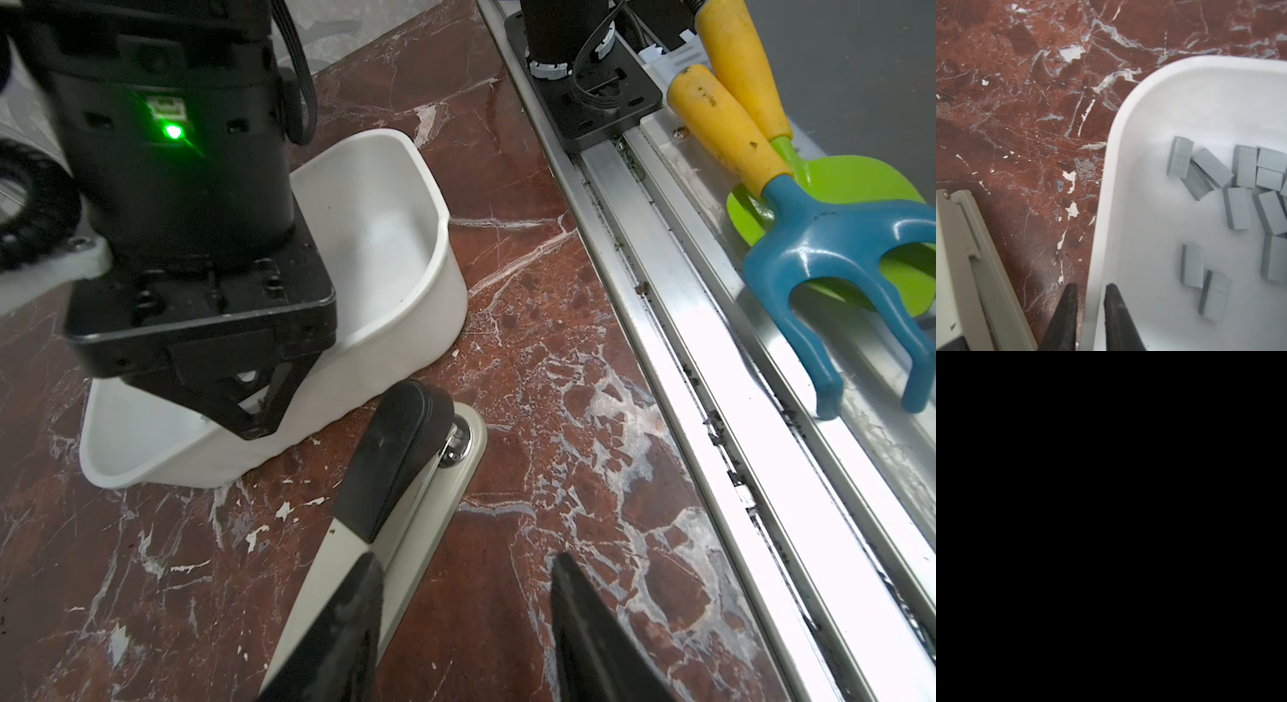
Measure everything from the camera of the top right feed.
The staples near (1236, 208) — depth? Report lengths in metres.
approximately 0.153m
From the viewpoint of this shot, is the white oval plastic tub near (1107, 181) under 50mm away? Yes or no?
no
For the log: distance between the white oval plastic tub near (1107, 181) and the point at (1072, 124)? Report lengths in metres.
approximately 0.087m
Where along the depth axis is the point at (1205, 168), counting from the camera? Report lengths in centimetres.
approximately 15.4cm
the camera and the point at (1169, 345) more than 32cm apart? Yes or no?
no
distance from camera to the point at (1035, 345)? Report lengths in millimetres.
approximately 138mm
